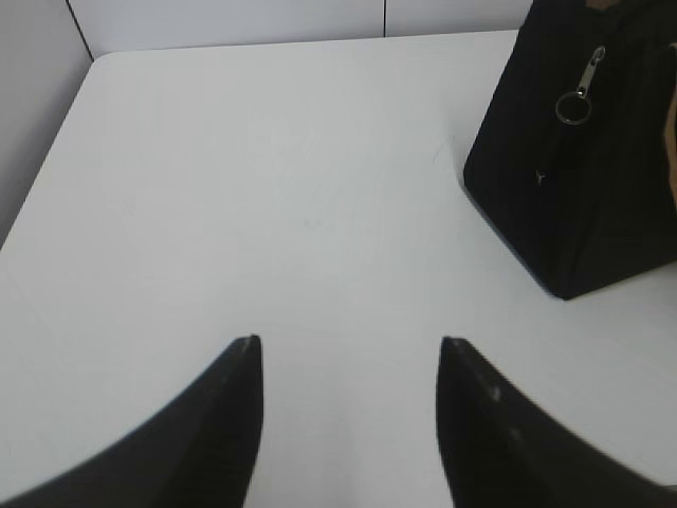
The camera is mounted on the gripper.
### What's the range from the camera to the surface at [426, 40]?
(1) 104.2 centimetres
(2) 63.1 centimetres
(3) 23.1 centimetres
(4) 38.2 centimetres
2

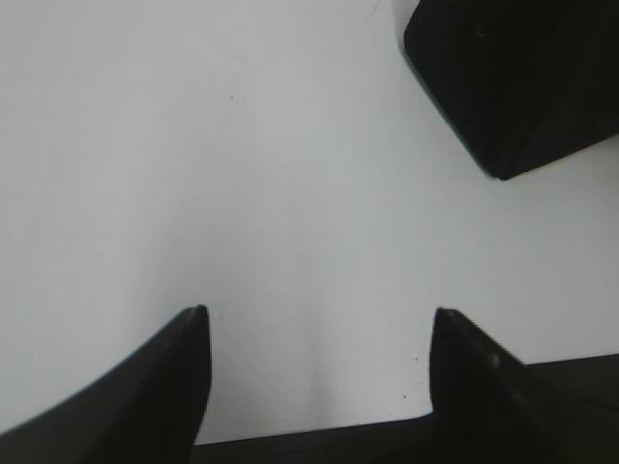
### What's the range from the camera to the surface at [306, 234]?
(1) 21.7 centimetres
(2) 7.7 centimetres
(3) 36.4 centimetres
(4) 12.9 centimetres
3

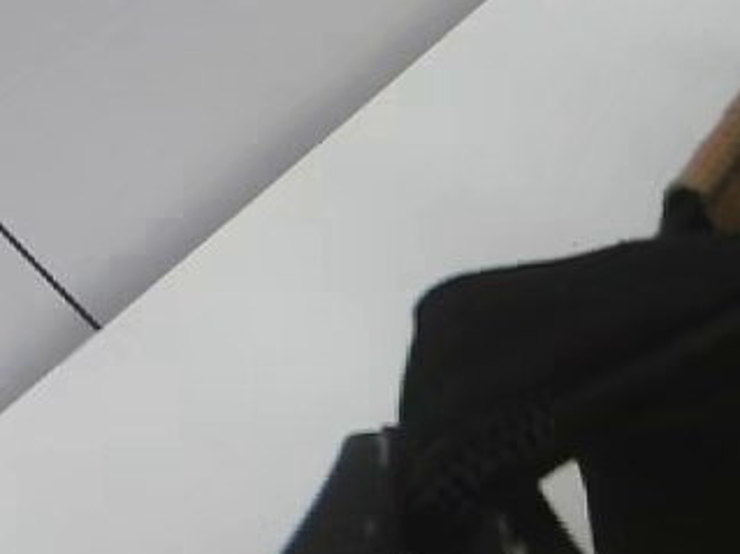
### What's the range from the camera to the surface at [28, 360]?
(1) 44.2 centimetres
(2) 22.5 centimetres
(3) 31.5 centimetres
1

